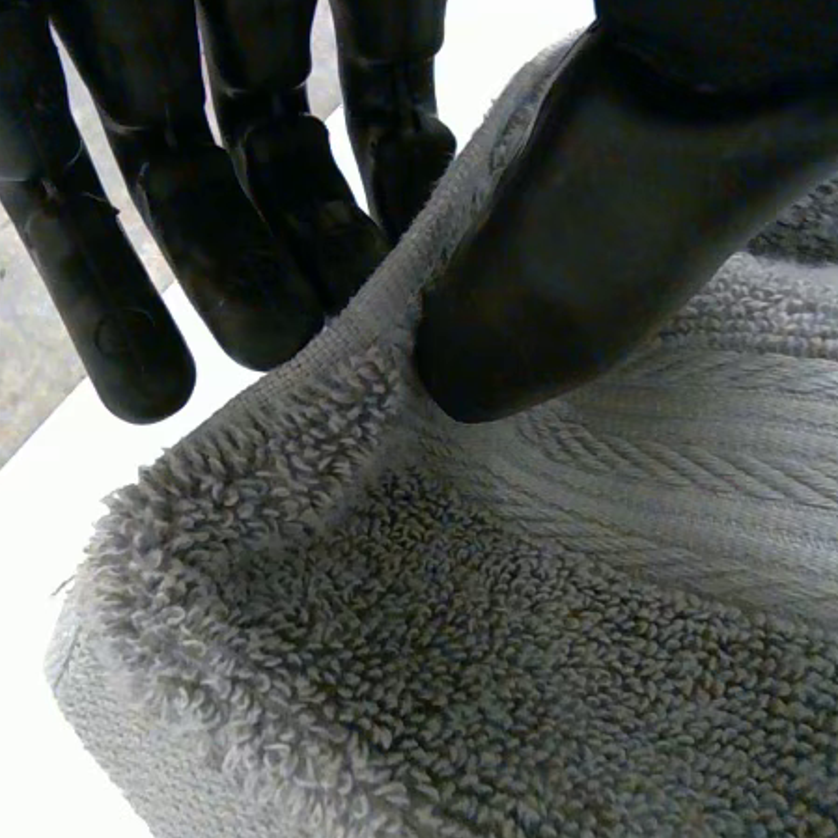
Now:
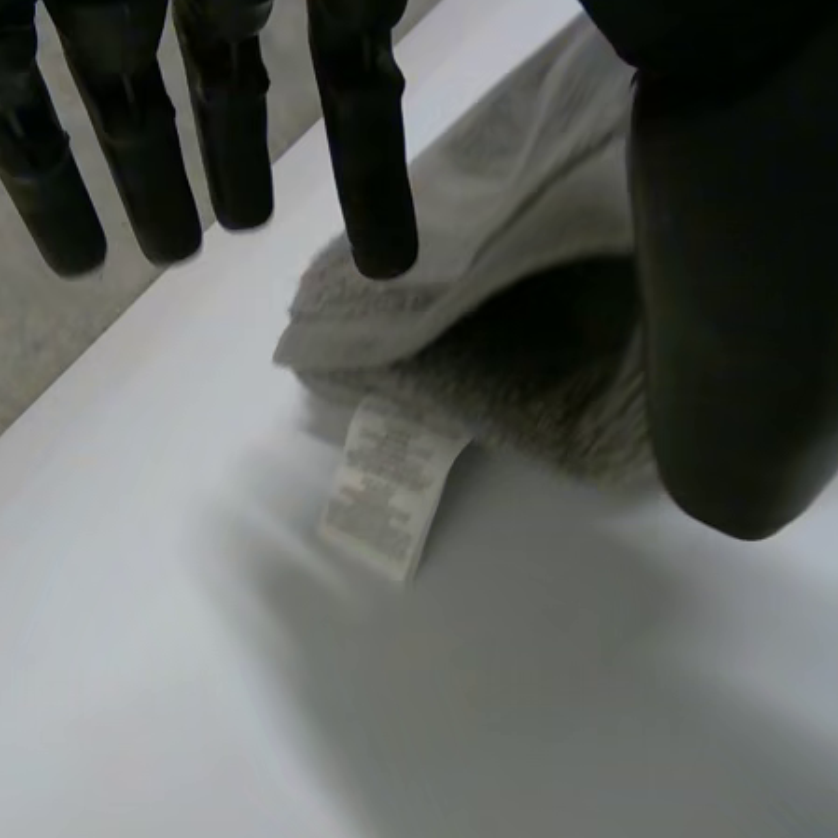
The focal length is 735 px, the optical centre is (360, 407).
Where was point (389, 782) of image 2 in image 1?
out of view
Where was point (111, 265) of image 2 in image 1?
hidden
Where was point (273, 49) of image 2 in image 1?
hidden
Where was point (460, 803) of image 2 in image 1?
out of view
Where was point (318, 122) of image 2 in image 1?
hidden
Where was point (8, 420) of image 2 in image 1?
out of view
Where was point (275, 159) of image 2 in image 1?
hidden
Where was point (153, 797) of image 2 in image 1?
out of view
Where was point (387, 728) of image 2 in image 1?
out of view
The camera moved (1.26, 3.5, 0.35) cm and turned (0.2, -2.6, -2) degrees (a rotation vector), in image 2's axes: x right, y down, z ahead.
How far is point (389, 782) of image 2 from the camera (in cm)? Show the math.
In image 1: out of view, so can't triangulate
Estimated depth ≈ 15.3 cm
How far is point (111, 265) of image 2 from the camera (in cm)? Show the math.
In image 1: hidden, so can't triangulate
Estimated depth ≈ 59.8 cm
